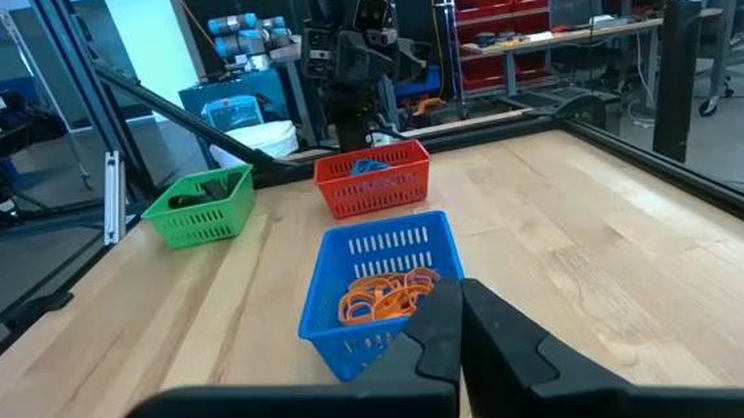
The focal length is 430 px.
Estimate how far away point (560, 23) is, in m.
3.19
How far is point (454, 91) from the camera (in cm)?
396.5
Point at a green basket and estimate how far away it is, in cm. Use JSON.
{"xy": [201, 224], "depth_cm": 54.7}
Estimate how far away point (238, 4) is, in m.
3.63
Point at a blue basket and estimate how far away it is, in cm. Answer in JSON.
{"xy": [396, 245], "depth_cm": 40.9}
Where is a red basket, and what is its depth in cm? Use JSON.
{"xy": [375, 191], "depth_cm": 55.1}
